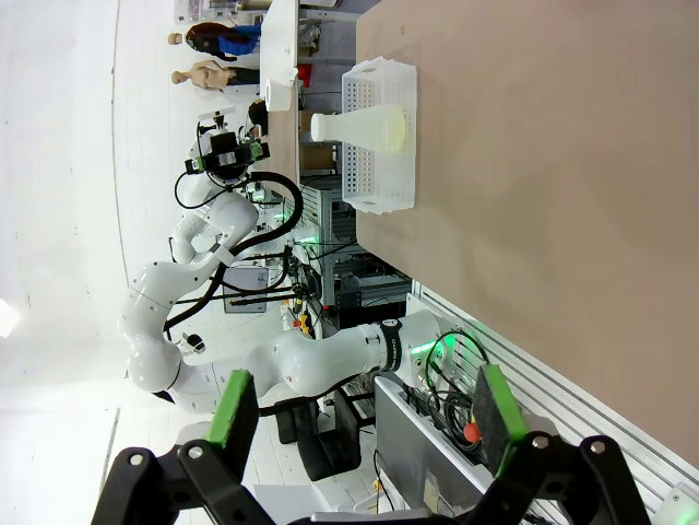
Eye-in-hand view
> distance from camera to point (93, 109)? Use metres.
3.91
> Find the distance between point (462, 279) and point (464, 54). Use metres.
0.35
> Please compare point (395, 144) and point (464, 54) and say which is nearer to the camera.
point (464, 54)
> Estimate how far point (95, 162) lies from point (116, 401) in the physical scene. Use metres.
2.87
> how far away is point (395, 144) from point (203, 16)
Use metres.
4.92
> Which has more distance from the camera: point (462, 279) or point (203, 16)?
point (203, 16)
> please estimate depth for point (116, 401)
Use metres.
3.51
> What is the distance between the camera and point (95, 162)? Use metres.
4.08
